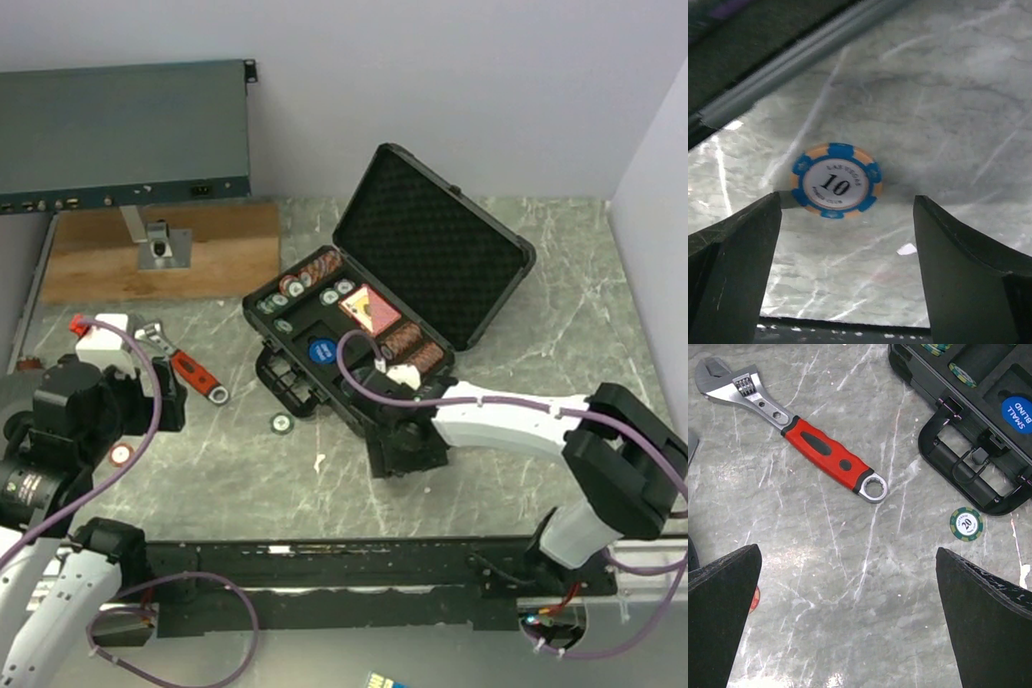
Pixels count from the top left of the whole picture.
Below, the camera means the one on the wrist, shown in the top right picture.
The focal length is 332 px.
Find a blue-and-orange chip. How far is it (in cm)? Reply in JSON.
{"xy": [837, 180], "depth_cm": 14.6}
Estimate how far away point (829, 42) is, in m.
0.062
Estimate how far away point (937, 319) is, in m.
0.103
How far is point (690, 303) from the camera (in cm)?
7.1
